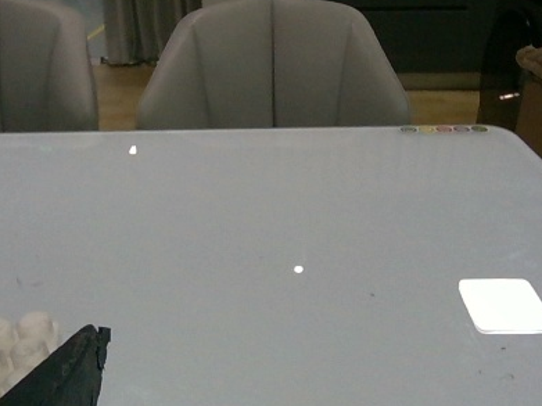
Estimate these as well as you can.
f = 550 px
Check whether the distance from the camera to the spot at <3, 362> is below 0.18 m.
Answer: nope
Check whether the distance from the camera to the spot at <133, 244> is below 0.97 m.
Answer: yep
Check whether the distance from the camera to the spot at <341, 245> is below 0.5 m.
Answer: nope
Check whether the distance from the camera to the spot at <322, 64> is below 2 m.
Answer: yep
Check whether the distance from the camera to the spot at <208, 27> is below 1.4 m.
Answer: yep
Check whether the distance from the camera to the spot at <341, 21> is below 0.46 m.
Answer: nope
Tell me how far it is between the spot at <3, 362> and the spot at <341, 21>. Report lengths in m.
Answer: 0.793 m
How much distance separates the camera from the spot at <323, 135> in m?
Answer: 0.883 m
